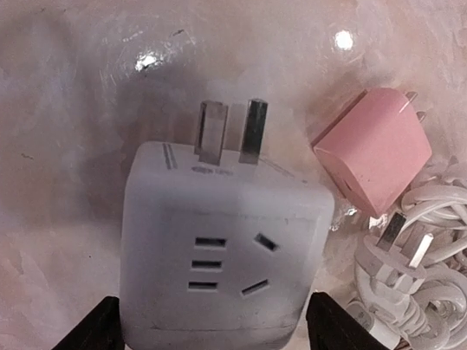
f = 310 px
**Question:** In a mirrored copy of this image, which would be further right, the pink socket block @ x=377, y=149 or the white plug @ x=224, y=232?
**Answer:** the white plug

**Question:** After applying np.flipud to the image, which would appear lower, the white plug or the pink socket block @ x=377, y=149?
**Answer:** the pink socket block

**Question:** Moving leftward in the image from the pink socket block @ x=377, y=149, is the gripper heading toward or away from the white plug?
**Answer:** toward

**Question:** To drag a selection box from the center of the pink socket block @ x=377, y=149 to the center of the white plug in top-origin pixel coordinates, would the y displacement be positive or negative?
**Answer:** positive

